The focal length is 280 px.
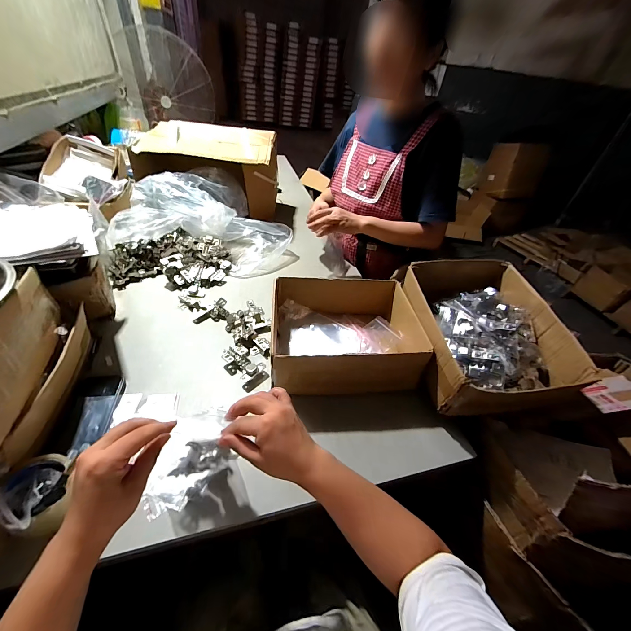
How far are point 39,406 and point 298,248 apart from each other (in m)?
0.819

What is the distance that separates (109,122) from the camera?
1649 millimetres

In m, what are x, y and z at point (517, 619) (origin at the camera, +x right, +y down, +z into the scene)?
(0.353, 0.530, 0.495)

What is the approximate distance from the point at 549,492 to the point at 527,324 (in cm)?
33.1

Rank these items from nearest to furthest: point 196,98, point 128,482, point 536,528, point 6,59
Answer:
point 128,482
point 536,528
point 6,59
point 196,98

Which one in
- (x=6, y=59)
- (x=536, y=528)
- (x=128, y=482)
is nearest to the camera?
(x=128, y=482)

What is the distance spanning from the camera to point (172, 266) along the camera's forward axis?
0.796 metres

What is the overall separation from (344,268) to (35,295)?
766 millimetres

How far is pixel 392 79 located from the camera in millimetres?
1130

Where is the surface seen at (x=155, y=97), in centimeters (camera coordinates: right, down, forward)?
(-114.0, -155.5, 202.0)

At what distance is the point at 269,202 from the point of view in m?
1.152

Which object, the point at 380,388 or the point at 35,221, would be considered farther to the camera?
the point at 35,221

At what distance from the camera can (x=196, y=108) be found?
220.3cm

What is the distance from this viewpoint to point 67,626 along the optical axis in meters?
0.258

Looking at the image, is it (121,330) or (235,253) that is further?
(235,253)

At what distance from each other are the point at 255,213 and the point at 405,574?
3.644 feet

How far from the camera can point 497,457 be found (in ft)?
1.705

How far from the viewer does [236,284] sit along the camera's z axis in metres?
0.860

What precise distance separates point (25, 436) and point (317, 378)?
455 millimetres

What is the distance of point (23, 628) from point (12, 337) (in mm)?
335

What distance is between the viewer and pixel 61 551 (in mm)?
264

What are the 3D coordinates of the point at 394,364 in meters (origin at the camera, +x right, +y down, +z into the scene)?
(0.156, 0.096, 0.559)

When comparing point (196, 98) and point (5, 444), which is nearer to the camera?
point (5, 444)
